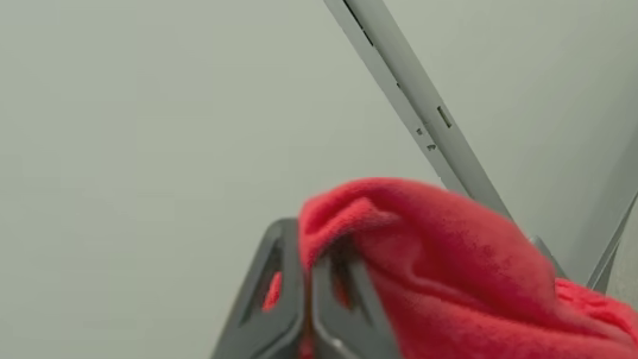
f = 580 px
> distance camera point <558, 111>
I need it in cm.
99.1 cm
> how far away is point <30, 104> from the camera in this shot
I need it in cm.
49.2 cm
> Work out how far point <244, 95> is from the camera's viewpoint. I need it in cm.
63.5 cm
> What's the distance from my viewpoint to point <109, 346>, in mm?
522 mm
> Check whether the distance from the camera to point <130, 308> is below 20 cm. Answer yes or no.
no
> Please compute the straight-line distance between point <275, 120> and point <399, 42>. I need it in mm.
241 mm
